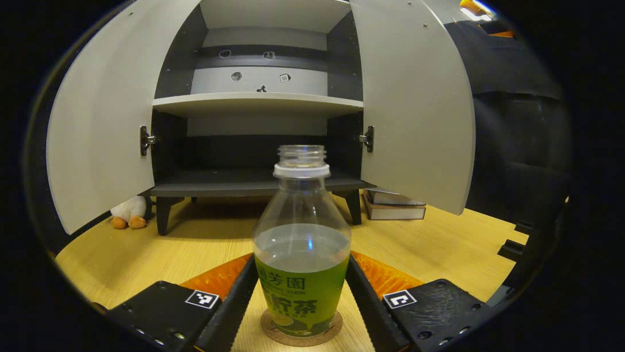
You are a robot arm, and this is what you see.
[INFO] estimated depth of point (416, 152) (mm): 257
[INFO] estimated depth of the grey cabinet located at (258, 102) (mm): 338
[INFO] estimated depth of point (254, 140) (mm): 556
[INFO] estimated depth of point (307, 76) (mm): 576
[INFO] estimated depth of point (431, 62) (mm): 183
[INFO] estimated depth of point (437, 261) (mm): 273
[INFO] distance point (461, 191) to the grey cabinet located at (258, 102) (mm): 390
